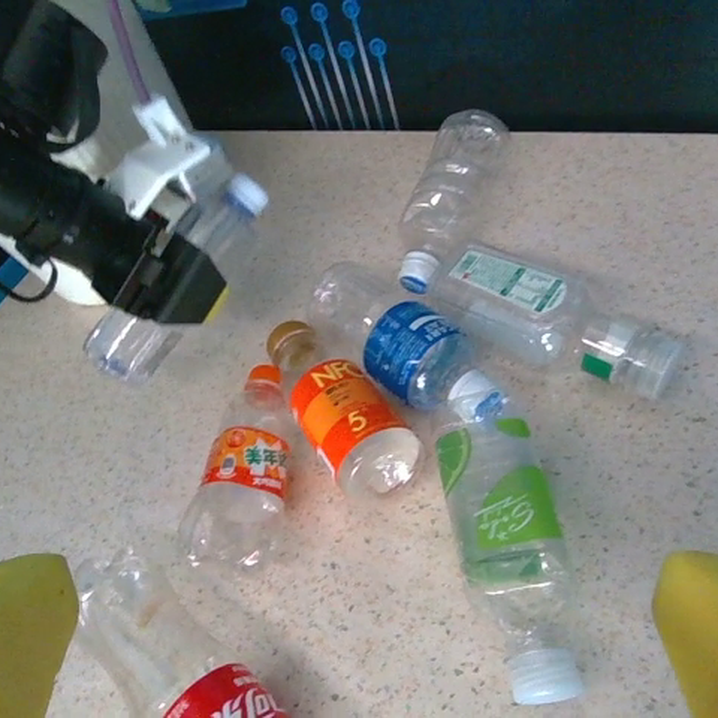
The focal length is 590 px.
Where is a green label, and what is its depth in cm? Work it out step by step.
Position in the image: (516, 515)
Endpoints: (476, 513), (552, 500)
Size in the image = √((552 − 476)² + (513 − 500)²) = 77 px
Real size ≈ 4.0 cm
Depth = focal length × real size ÷ size in the image = 590 × 4.0 ÷ 77 = 30.6 cm
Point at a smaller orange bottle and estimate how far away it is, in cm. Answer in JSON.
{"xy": [370, 449], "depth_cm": 34.2}
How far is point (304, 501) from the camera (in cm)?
40.4
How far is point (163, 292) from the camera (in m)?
0.390
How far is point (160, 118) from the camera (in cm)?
37.7
